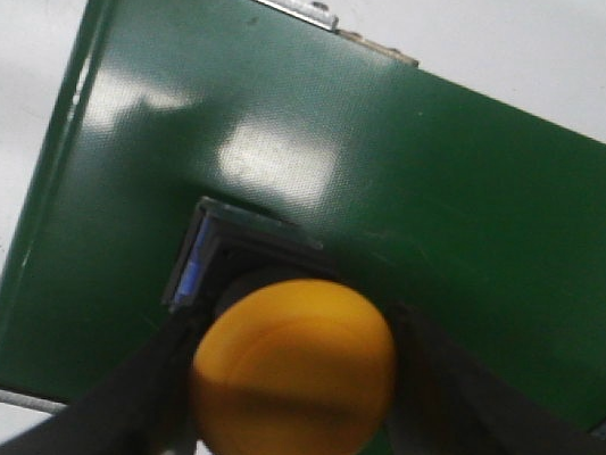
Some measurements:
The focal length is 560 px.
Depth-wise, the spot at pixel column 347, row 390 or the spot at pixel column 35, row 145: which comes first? the spot at pixel column 347, row 390
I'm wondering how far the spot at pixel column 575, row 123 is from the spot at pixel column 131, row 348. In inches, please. 9.4 inches
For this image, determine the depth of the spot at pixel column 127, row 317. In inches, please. 7.5 inches
